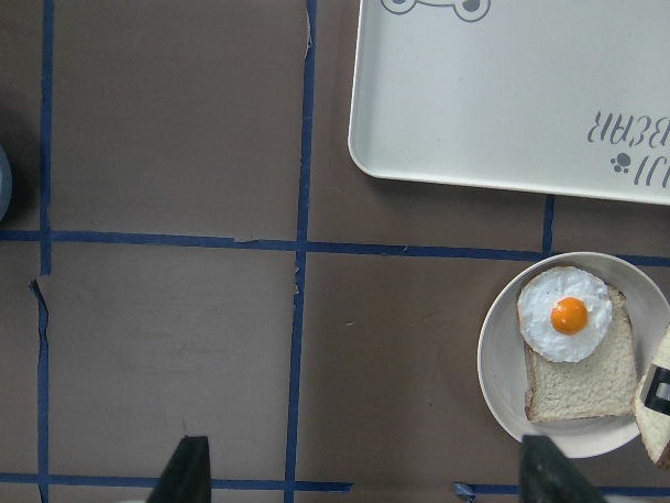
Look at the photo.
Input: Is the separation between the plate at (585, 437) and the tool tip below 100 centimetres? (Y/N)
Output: Y
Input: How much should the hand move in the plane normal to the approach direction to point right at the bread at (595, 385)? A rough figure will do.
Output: It's 10 inches to the right and 4 inches down in the gripper's frame.
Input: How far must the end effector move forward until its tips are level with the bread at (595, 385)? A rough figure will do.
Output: About 13 inches.
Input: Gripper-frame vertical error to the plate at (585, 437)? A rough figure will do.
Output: Move the gripper 6 inches down.
